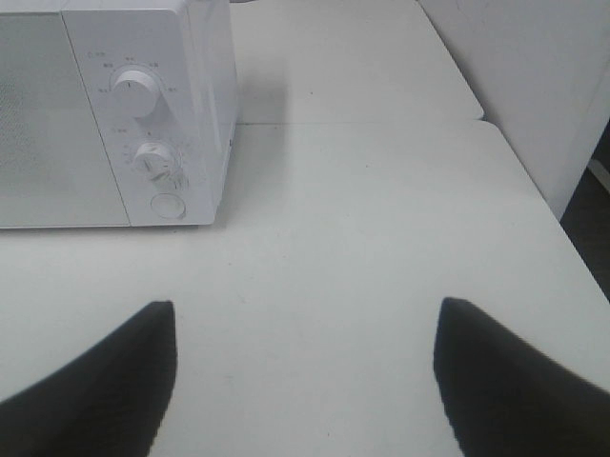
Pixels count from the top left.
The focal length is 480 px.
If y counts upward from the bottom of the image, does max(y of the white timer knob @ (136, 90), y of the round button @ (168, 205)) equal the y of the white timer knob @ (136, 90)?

yes

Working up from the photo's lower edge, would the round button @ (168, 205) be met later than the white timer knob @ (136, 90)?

no

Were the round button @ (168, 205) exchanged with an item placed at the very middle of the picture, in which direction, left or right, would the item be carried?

left

